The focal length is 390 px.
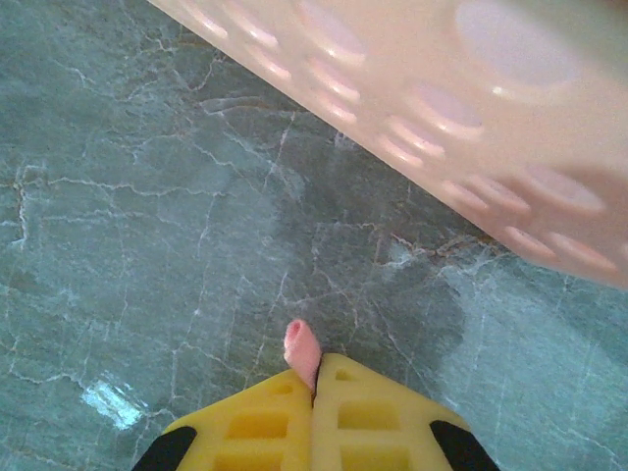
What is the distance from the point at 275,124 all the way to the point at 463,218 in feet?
0.168

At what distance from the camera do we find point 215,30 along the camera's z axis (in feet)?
0.252

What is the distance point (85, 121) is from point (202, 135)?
0.031m

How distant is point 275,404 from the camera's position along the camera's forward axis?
0.071m

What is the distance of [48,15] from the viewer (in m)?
0.096

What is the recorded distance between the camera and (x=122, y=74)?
0.315 ft

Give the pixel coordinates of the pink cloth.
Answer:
(300, 348)

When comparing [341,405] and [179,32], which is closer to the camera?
[341,405]

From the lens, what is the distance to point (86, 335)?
9.9 centimetres

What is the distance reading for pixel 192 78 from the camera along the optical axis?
9.5 cm

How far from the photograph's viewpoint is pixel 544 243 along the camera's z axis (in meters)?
0.066

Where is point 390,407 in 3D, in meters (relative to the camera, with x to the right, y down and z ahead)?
(0.015, 0.031, 0.070)

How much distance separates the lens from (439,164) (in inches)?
2.49

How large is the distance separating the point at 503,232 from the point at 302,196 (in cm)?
4.5

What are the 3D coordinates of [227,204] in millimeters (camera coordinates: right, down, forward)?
(-20, -8, 96)

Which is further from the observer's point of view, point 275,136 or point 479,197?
point 275,136

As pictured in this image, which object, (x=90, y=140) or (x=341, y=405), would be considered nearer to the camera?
(x=341, y=405)

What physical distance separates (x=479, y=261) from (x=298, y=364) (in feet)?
0.162
